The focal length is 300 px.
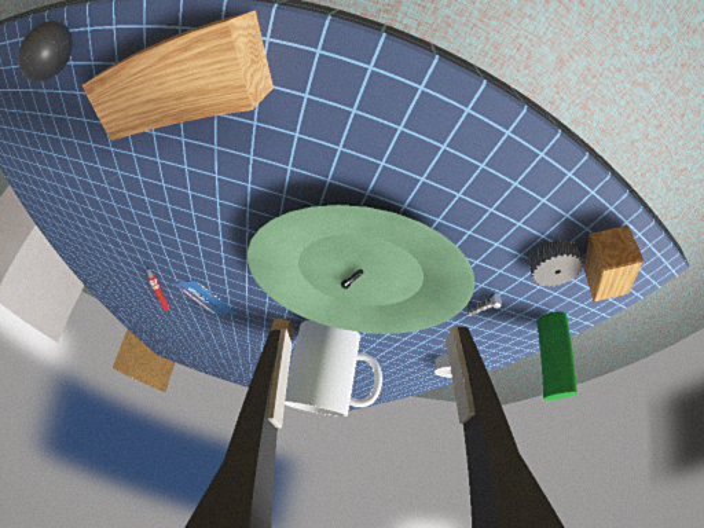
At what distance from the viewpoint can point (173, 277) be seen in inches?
13.11

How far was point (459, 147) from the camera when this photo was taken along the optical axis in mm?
143

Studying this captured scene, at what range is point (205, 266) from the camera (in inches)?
11.54

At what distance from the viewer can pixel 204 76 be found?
100 millimetres

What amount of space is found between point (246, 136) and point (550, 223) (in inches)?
8.01

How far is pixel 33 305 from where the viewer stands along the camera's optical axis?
0.726 metres

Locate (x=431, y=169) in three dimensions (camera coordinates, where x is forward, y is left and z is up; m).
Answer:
(0.158, -0.045, 0.053)

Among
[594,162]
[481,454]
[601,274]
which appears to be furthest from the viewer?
[601,274]

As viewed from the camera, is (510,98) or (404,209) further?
(404,209)

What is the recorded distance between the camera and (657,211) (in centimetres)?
91.6

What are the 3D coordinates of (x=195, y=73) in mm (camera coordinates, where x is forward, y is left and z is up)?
(99, 68, 83)

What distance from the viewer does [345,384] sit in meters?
0.326

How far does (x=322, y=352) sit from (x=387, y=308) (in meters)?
0.098

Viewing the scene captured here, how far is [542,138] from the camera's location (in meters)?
0.125

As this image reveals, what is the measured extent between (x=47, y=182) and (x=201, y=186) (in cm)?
24.7

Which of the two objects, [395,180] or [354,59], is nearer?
[354,59]

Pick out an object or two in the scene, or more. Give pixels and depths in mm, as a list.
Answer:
- mug [327, 370]: 320 mm
- block [184, 79]: 101 mm
- plate [373, 244]: 215 mm
- cylinder [556, 356]: 237 mm
- gear [556, 263]: 181 mm
- bolt [347, 281]: 254 mm

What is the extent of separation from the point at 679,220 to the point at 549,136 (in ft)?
6.125
